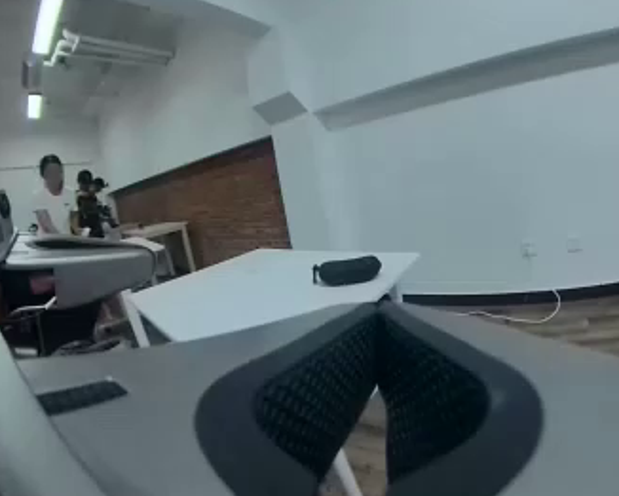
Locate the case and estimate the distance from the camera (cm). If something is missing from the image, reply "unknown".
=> column 348, row 274, 72.8 cm
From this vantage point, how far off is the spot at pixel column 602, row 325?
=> 96.7 cm
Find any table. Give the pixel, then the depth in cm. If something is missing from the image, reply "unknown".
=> column 234, row 289, 85.9 cm
